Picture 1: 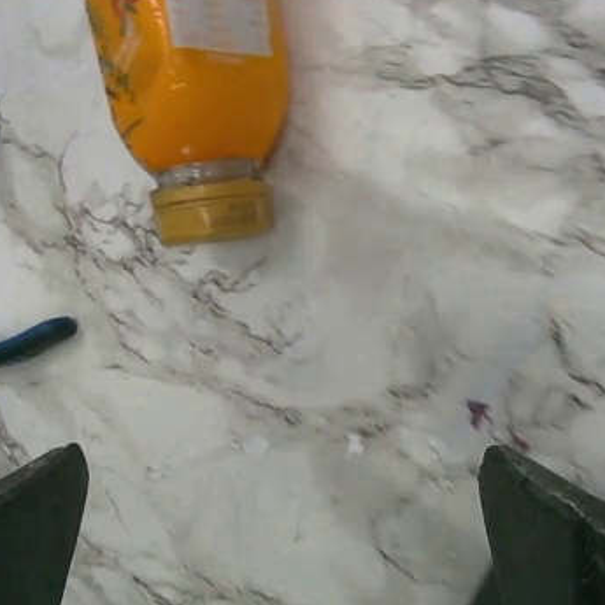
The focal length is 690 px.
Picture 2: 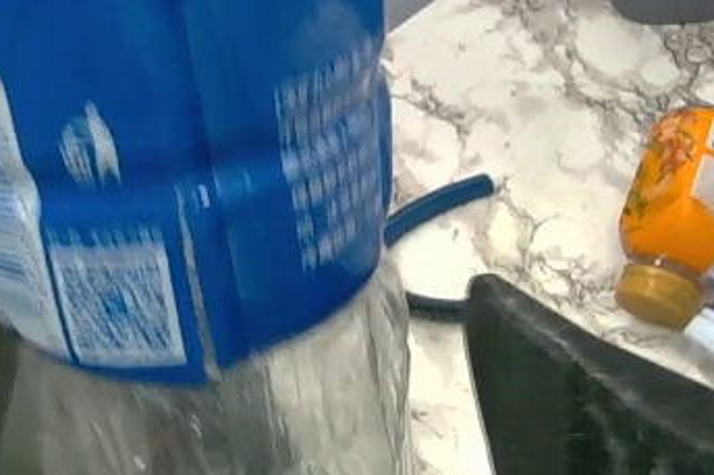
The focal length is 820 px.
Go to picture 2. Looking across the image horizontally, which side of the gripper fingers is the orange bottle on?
Right
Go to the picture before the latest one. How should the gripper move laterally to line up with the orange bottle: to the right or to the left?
Left
